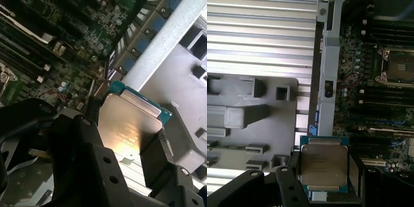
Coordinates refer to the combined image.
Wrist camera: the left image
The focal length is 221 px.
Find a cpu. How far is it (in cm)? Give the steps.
Position in the image: (133, 125)
Edge pixels: (101, 106), (148, 136)
Apparent span = √((148 − 101)² + (136 − 106)²) = 56 px
Real span ≈ 3.8 cm
Distance from the camera = focal length × real span / apparent span = 221 × 3.8 / 56 = 15.0 cm
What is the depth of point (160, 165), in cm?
13.3
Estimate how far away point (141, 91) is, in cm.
35.9
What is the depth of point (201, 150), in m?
0.422
